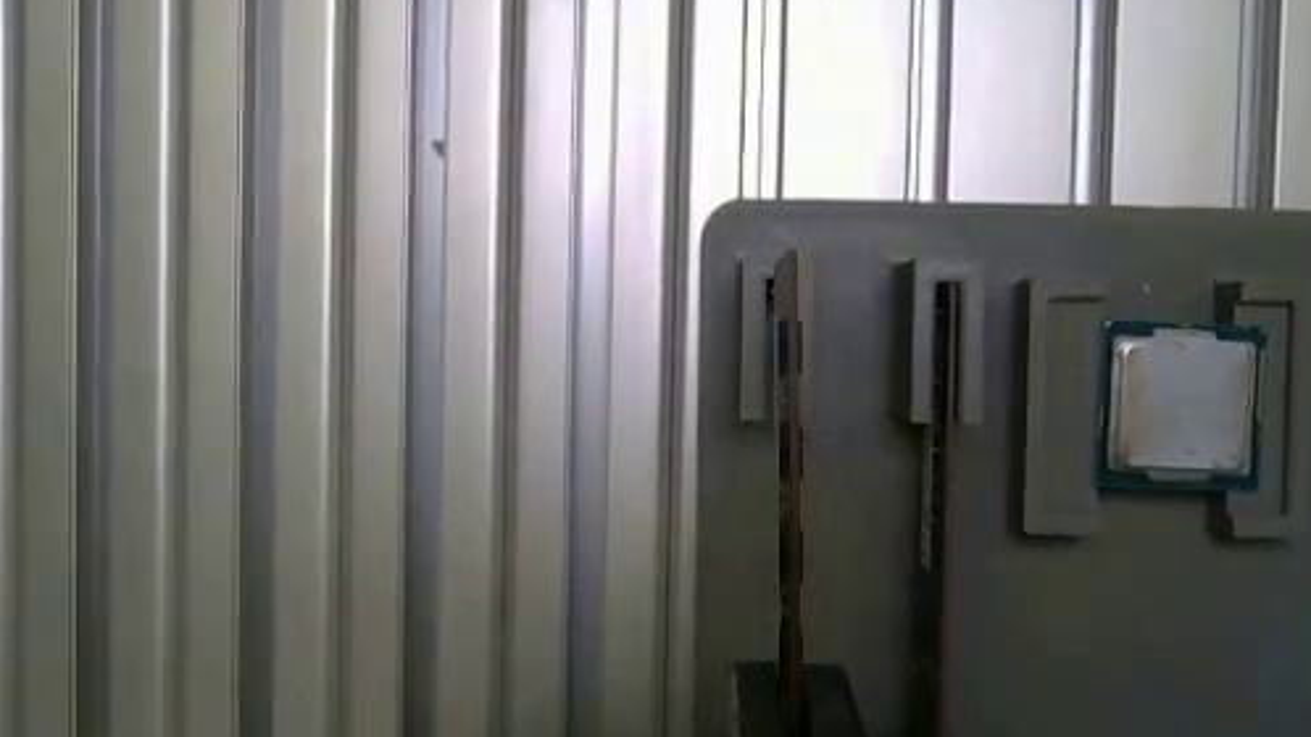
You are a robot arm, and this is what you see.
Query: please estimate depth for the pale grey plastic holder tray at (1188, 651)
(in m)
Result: The pale grey plastic holder tray at (1188, 651) sits about 0.243 m away.
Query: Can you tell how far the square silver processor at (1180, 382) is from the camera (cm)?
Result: It's about 22.8 cm away.
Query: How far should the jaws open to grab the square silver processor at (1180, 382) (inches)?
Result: 1.3 in or so.
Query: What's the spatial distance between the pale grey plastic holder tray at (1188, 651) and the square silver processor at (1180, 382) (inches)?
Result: That's roughly 2.6 in.
